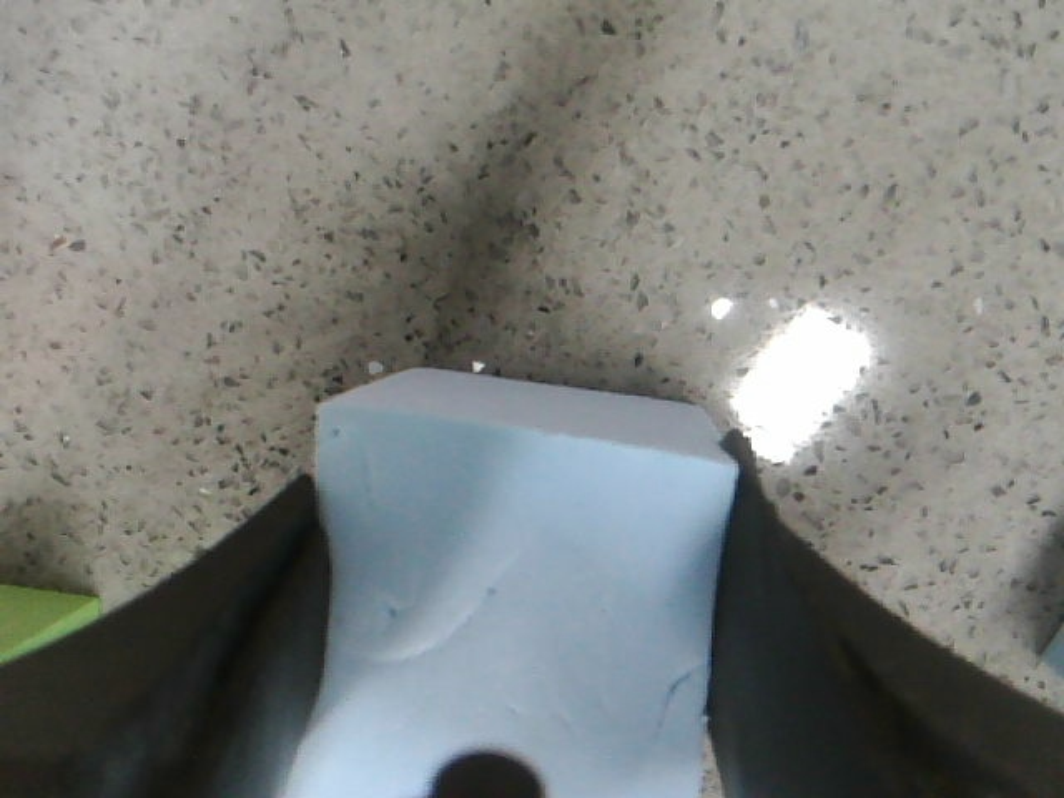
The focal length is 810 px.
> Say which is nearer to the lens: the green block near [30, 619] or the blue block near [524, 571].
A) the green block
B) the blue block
B
